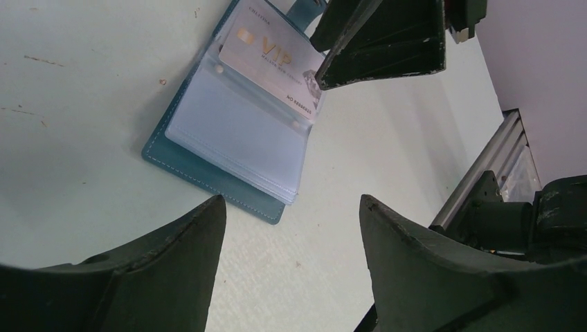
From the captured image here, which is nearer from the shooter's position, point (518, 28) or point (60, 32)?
point (60, 32)

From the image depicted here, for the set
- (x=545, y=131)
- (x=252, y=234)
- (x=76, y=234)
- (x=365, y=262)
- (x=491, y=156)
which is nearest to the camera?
(x=76, y=234)

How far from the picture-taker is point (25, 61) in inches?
5.82

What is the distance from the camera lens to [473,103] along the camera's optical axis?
1.510ft

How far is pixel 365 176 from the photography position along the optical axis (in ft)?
0.953

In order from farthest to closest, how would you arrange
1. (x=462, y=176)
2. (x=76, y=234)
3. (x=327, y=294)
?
(x=462, y=176)
(x=327, y=294)
(x=76, y=234)

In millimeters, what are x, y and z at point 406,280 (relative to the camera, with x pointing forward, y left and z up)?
(88, -33, -34)

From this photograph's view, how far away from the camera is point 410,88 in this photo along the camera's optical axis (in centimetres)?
35.6

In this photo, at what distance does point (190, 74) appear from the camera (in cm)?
19.1

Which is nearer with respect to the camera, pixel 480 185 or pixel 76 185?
pixel 76 185

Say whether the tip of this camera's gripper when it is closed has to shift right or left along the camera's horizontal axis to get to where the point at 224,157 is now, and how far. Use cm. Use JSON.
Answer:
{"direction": "left", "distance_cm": 4.1}

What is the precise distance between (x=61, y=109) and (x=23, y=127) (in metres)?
0.018

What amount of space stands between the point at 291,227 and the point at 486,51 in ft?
1.844

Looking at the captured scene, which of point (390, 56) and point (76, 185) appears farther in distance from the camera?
point (390, 56)

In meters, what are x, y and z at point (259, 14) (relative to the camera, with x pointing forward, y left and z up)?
(0.217, 0.026, 0.112)

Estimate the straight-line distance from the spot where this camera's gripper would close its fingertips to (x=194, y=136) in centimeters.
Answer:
7.0

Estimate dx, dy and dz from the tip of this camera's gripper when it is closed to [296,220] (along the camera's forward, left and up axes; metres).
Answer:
(0.087, -0.003, -0.025)

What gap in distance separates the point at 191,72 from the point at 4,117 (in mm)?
96

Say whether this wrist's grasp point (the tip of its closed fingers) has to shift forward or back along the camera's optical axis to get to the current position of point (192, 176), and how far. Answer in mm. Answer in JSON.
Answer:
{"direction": "forward", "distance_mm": 35}

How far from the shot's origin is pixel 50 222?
0.147 metres

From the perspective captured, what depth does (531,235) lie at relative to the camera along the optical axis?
0.326 m

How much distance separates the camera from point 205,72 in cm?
19.3

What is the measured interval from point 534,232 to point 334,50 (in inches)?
12.15

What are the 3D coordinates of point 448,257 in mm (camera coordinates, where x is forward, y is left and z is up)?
(72, -37, -22)

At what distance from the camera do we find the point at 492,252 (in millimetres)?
369

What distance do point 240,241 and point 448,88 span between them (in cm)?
36.7

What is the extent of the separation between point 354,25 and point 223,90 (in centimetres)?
9.1
